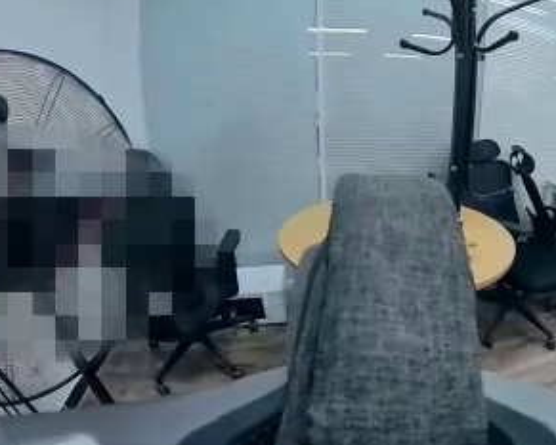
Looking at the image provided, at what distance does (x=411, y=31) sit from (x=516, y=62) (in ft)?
2.546

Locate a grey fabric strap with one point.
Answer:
[381, 354]

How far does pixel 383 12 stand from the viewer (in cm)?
137.7

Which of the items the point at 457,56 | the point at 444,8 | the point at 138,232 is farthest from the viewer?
the point at 444,8

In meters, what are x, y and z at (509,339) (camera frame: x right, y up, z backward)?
(1.232, -0.681, -1.188)

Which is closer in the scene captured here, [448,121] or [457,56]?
[457,56]

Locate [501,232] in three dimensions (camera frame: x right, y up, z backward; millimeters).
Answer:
(916, -44, -956)

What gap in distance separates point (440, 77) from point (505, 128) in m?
0.600

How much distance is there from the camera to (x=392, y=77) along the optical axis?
1.503 metres

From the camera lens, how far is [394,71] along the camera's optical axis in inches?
58.70

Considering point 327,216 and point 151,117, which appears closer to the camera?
point 327,216

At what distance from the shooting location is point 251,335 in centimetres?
168.4

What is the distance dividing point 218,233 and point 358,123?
44.93 inches

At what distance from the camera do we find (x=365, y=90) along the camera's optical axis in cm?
155.7

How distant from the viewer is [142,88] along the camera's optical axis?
170.9 cm

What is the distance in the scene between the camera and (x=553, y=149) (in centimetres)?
145.2

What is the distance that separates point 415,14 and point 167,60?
1494 mm

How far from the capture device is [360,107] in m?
1.598
